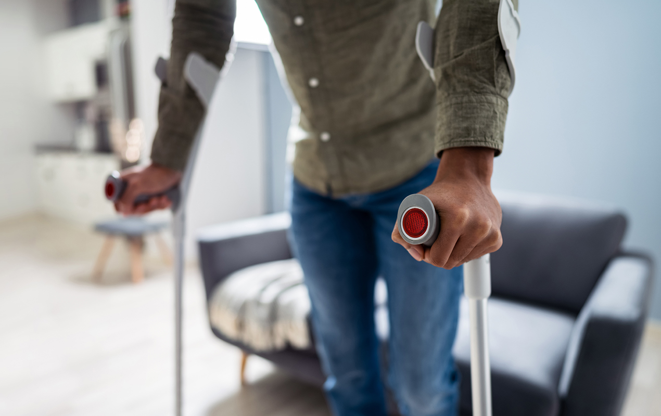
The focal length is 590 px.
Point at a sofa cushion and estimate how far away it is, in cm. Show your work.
Location: (553, 249)
Opposite edges: (491, 273), (626, 222)
Apparent span = √((626 − 491)² + (273 − 222)²) = 144 px
Actual span ≈ 49.2 cm
Depth = focal length × actual span ÷ apparent span = 590 × 49.2 ÷ 144 = 201.6 cm
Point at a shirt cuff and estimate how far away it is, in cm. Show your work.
Location: (470, 122)
Opposite edges: (436, 129), (506, 115)
Apparent span = √((506 − 436)² + (129 − 115)²) = 71 px
Actual span ≈ 9.7 cm
Depth = focal length × actual span ÷ apparent span = 590 × 9.7 ÷ 71 = 80.6 cm
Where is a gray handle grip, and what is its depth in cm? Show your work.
Location: (121, 186)
Opposite edges: (105, 185), (180, 198)
Apparent span = √((180 − 105)² + (198 − 185)²) = 76 px
Actual span ≈ 14.1 cm
Depth = focal length × actual span ÷ apparent span = 590 × 14.1 ÷ 76 = 109.5 cm
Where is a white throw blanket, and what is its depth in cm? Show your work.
Location: (263, 306)
Opposite edges: (208, 308), (309, 306)
Apparent span = √((309 − 208)² + (308 − 306)²) = 101 px
Actual span ≈ 34.1 cm
Depth = focal length × actual span ÷ apparent span = 590 × 34.1 ÷ 101 = 199.2 cm
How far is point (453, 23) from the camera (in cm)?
82.4
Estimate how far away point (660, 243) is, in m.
2.51
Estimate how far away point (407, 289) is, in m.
1.10
